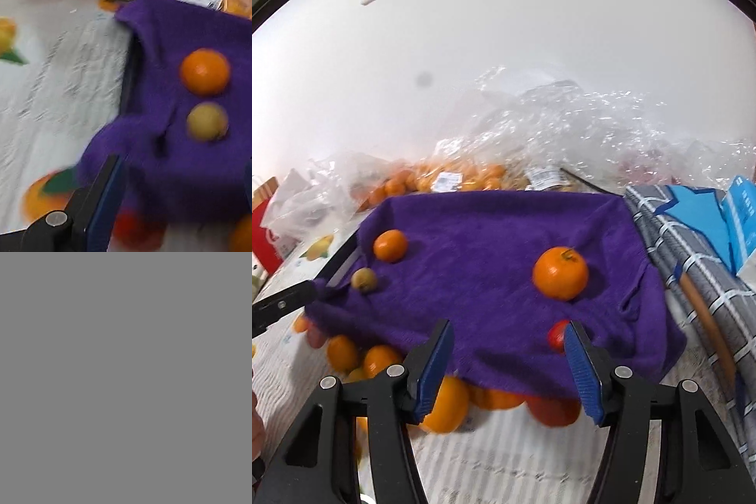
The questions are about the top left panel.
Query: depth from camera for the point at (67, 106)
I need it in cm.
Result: 20.8 centimetres
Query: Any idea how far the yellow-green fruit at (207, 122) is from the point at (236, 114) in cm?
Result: 5.3 centimetres
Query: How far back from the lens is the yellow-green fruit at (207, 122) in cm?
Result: 18.4 centimetres
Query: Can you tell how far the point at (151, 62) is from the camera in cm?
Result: 21.8 centimetres
